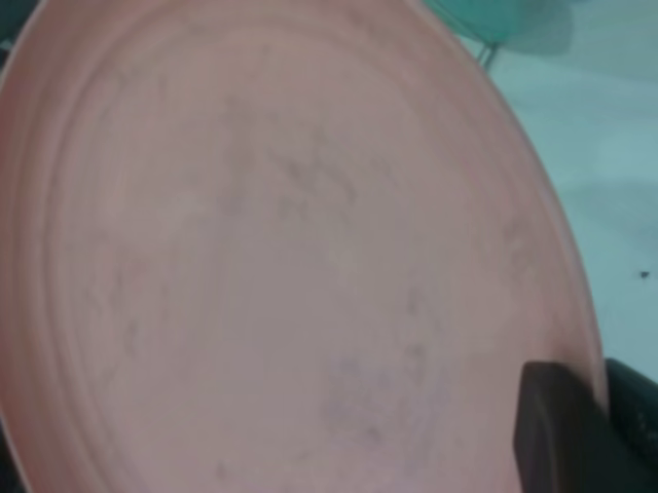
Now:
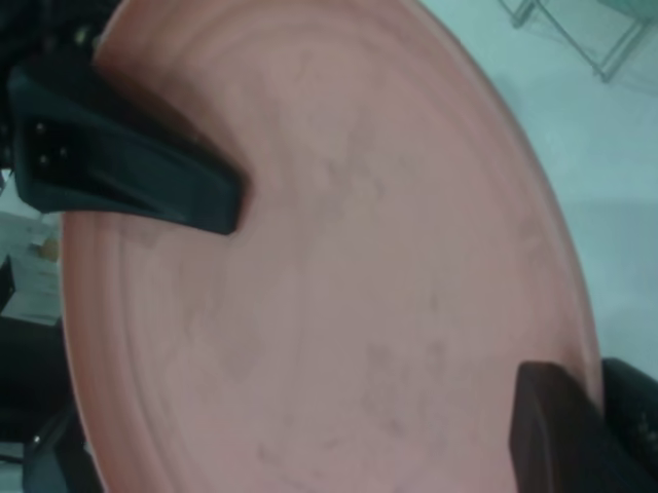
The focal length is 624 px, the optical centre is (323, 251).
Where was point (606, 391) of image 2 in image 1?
on the gripper
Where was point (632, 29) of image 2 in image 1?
[482, 56]
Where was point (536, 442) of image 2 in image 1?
on the gripper
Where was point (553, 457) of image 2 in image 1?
on the gripper
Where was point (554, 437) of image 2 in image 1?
on the gripper
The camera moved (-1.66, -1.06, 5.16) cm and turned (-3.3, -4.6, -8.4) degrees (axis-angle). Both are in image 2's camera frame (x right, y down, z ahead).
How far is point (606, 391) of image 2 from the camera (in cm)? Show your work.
Same point in image 1: it moves with the camera, so can't triangulate
Estimated depth ≈ 11.7 cm
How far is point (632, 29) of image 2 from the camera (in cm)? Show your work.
Same point in image 1: (482, 56)
Lens distortion: small
With the camera's turn undone = (482, 56) rotated by (3.3, 4.6, 8.4) degrees = (571, 41)
Disparity in x = 571 - 632 = -61 px
Pixels from centre = 571 - 323 = 248 px
Depth = (focal length × move right - pixels from centre × move ahead) / disparity = (624 × (-1.66) - 248 × 5.16) / (-61) = (-1035.84 - 1279.68) / (-61) = -2315.52 / (-61) = 38.0 cm
